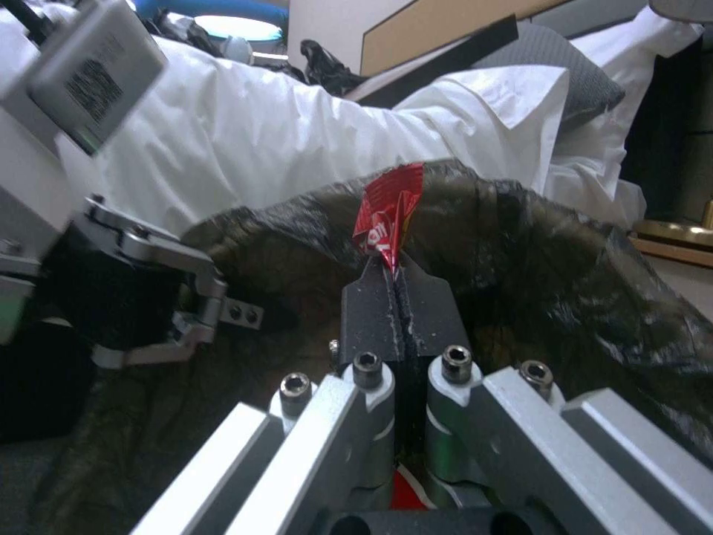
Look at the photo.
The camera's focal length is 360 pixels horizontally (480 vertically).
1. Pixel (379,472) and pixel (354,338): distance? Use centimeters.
Around 2.8 cm, point to point.
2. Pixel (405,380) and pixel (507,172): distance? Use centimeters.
Around 50.0 cm, point to point.
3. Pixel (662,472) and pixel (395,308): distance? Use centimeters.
Around 7.1 cm, point to point.
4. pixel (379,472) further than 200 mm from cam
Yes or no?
no
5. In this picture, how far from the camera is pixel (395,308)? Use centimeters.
I'd estimate 11.8 cm.
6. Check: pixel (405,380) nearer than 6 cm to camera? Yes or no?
no
